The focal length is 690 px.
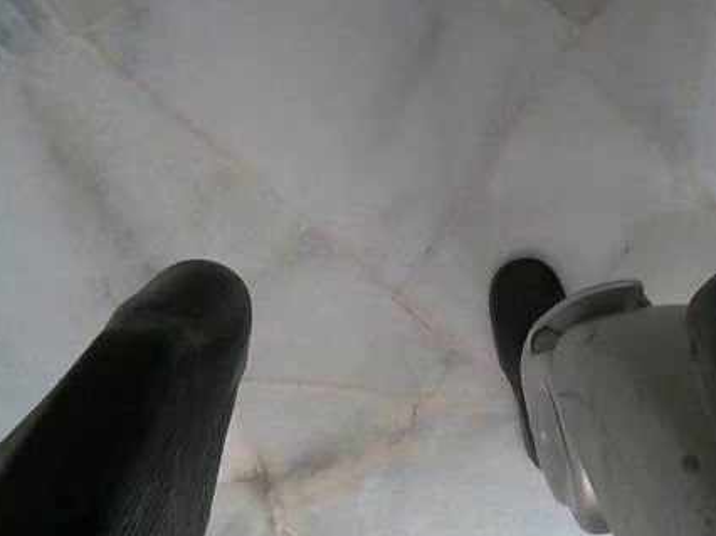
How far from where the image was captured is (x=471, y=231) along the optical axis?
572 millimetres

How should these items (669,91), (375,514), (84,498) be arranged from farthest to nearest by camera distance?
(375,514) → (669,91) → (84,498)

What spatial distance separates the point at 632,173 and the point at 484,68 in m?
0.15

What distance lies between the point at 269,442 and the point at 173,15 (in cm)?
37.4

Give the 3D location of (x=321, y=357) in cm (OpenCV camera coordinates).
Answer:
(-3.0, 7.7, 59.9)

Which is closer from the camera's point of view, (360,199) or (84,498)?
(84,498)

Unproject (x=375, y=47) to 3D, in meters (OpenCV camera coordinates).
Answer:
(0.016, -0.183, 0.570)

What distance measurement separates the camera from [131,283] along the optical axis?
616 millimetres

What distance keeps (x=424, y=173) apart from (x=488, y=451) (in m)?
0.24

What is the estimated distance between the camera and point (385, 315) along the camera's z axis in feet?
1.93

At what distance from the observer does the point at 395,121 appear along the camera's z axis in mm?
574

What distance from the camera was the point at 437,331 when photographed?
1.912ft

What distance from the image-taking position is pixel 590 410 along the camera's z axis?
207 mm

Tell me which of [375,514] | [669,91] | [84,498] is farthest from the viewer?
[375,514]

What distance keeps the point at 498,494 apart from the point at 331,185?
30.2cm

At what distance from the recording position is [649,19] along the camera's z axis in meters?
0.54

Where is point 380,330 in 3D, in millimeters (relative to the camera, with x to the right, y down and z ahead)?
(21, 53, 590)

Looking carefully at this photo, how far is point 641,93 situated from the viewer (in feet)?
1.79

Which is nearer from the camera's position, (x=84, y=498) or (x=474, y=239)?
(x=84, y=498)

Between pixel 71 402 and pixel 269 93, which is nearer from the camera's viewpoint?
pixel 71 402

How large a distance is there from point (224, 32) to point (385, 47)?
136 millimetres

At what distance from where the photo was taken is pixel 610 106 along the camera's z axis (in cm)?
54.9
